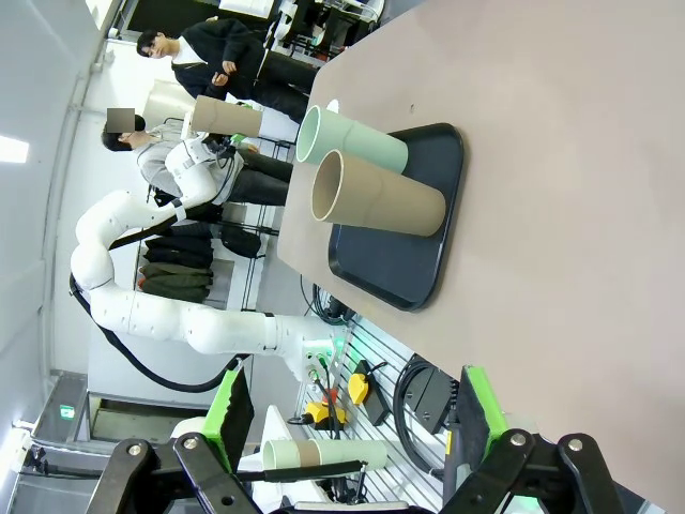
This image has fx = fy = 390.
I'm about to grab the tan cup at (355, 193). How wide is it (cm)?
Roughly 7.0 centimetres.
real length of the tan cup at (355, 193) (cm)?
Roughly 17.2 centimetres.
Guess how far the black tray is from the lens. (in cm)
Roughly 59.0 centimetres.
